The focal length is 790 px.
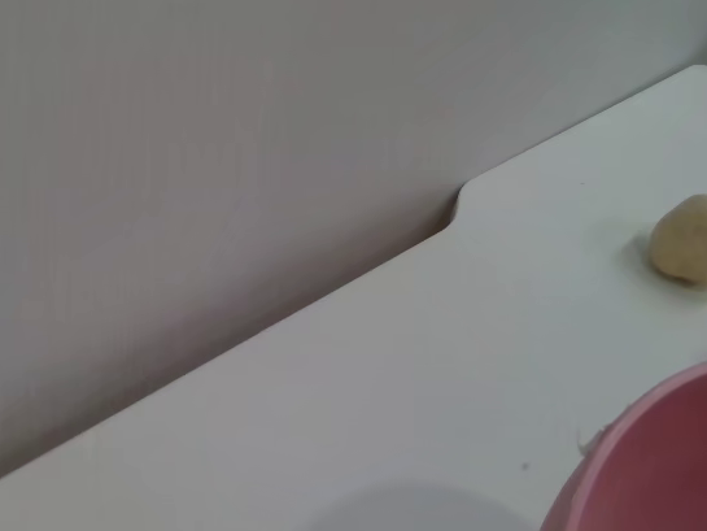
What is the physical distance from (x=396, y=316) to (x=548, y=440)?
0.330ft

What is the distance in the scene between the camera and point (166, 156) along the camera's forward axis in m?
0.31

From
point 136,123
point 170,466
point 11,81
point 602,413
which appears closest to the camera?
point 11,81

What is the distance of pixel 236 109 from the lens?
12.70 inches

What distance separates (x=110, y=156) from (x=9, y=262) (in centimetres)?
5.3

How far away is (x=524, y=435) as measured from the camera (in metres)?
0.39

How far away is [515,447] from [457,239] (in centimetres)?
15.1

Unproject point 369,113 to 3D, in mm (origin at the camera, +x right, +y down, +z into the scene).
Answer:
(8, -77, 398)

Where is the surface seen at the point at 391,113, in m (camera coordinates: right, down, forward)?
(0.020, -0.080, 0.415)

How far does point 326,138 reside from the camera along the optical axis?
0.38 m

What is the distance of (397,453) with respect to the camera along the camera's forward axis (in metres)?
0.37

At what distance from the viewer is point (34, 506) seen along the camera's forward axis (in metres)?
0.31

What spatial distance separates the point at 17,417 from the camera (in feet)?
1.12

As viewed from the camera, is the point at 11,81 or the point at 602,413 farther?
the point at 602,413

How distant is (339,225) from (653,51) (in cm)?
36.3

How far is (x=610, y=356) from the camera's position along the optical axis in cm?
44.6

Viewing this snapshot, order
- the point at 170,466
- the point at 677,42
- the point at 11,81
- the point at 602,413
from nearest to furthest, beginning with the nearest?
1. the point at 11,81
2. the point at 170,466
3. the point at 602,413
4. the point at 677,42

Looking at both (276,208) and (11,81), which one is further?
(276,208)

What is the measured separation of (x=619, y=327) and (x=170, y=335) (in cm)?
25.5

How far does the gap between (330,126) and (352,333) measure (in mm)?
110

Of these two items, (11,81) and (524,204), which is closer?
(11,81)

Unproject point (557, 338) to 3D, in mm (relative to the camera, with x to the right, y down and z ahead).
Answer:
(113, 40, 448)

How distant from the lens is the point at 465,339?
1.418 feet
